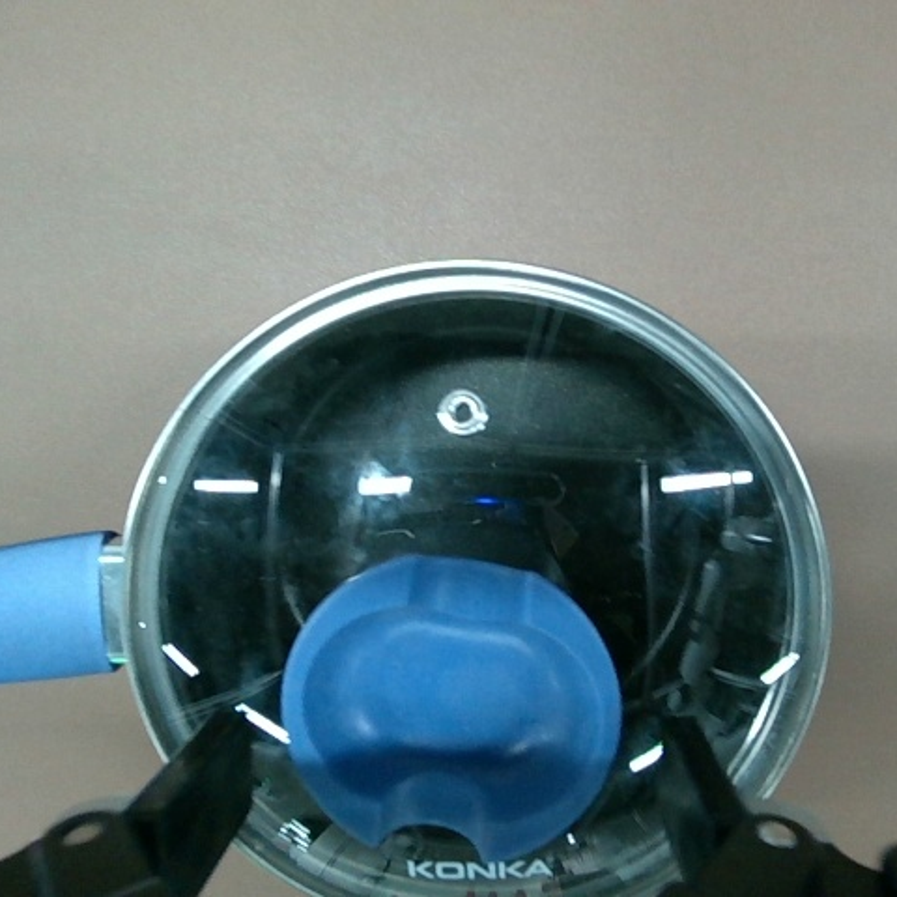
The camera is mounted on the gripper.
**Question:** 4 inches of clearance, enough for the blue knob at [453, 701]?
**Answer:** Yes.

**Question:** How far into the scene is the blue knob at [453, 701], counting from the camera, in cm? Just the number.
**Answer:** 13.1

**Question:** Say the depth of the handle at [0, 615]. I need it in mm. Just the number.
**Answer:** 191

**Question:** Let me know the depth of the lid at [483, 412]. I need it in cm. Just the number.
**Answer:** 16.9

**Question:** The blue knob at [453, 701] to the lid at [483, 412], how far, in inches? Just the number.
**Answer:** 2.6

